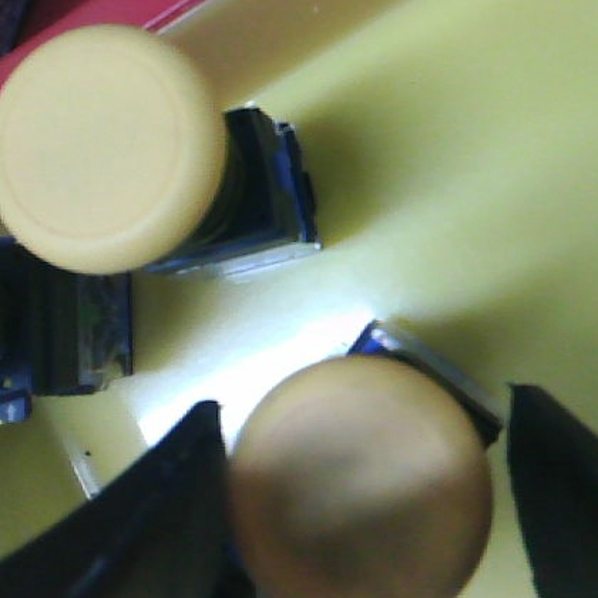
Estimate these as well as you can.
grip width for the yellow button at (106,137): 3.8cm
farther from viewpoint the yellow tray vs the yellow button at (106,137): the yellow tray
